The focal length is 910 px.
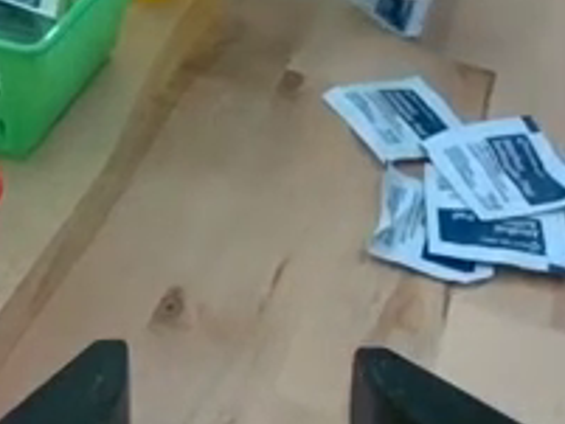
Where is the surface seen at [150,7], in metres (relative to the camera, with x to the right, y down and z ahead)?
(-0.064, -0.098, 0.430)

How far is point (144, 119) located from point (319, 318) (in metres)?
0.12

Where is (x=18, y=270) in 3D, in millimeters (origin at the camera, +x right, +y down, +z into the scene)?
(-87, 19, 289)

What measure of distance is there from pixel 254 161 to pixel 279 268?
0.06 meters

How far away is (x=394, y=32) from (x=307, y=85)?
6.9 centimetres

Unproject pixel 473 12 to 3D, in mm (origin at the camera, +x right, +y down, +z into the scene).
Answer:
(94, -100, 474)

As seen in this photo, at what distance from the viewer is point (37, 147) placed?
338 mm

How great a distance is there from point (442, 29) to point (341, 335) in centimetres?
21.4

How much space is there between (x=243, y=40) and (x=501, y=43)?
0.13 metres

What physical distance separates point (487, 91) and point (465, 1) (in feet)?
0.28

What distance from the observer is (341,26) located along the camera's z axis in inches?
17.41

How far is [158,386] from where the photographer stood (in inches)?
10.41

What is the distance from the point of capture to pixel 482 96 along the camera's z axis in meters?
0.41

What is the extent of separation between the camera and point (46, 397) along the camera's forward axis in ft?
0.29

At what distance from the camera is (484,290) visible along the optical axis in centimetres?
31.8

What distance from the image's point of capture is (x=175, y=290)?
0.29 metres

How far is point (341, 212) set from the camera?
338 millimetres

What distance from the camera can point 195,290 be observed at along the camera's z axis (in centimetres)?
29.6
